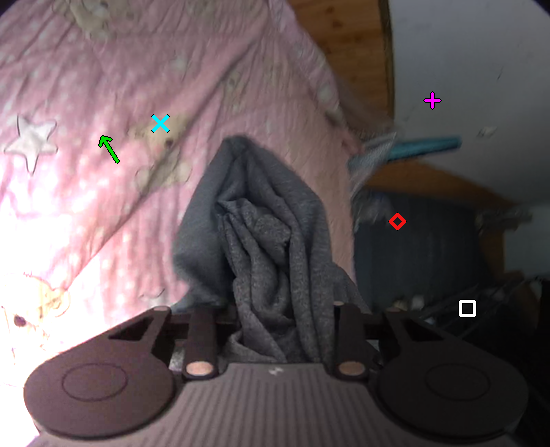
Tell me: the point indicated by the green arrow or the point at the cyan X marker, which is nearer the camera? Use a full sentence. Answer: Of the two, the point indicated by the green arrow and the point at the cyan X marker, the one nearest the camera is the point indicated by the green arrow.
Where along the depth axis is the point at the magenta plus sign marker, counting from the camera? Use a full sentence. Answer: The range from the camera to the point at the magenta plus sign marker is 0.68 m.
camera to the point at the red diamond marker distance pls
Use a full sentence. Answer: The estimated depth of the point at the red diamond marker from the camera is 1.95 m.
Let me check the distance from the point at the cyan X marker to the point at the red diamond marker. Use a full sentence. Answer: The point at the cyan X marker and the point at the red diamond marker sit about 2.09 m from each other.
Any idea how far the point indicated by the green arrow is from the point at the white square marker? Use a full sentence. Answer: The real-world distance between the point indicated by the green arrow and the point at the white square marker is approximately 2.87 m.
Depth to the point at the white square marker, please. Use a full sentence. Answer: From the viewpoint of this photo, the point at the white square marker is 1.99 m away.
